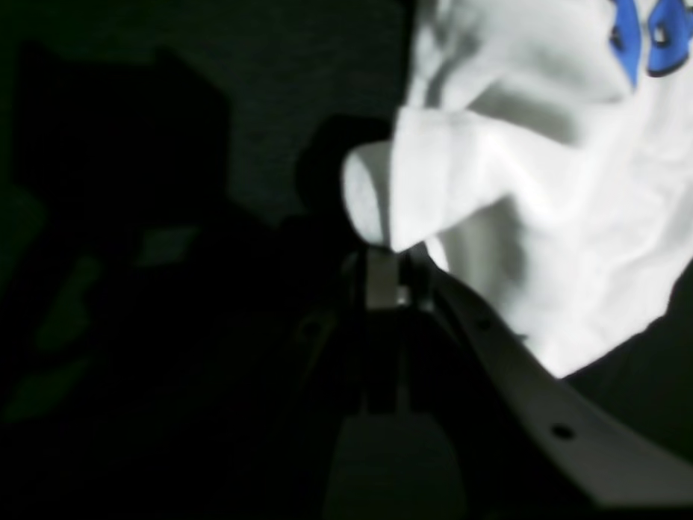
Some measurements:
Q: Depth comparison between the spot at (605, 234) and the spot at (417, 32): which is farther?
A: My answer is the spot at (605, 234).
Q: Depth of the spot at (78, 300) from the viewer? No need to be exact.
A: It's roughly 12 centimetres from the lens.
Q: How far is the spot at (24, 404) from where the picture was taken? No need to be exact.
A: 12 centimetres or so.
